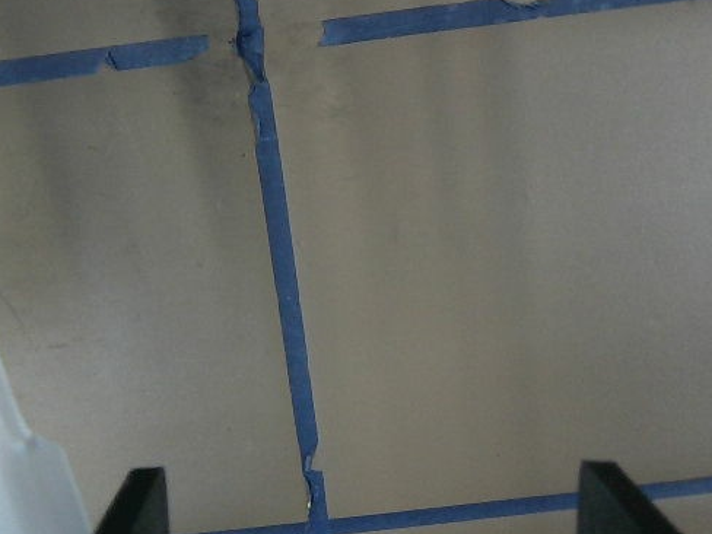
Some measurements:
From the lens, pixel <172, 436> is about 32.9cm away.
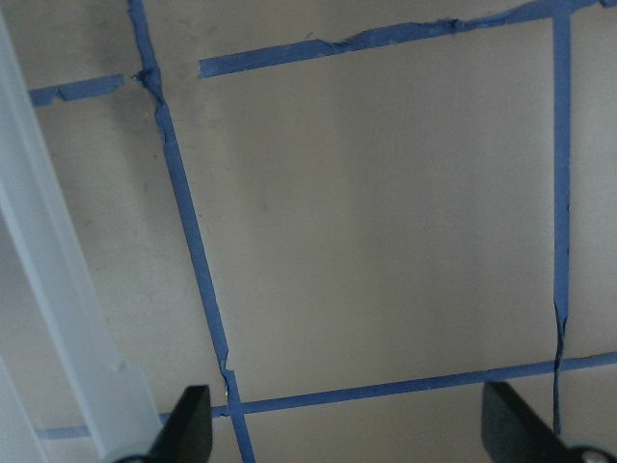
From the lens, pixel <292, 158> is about 27.9cm away.
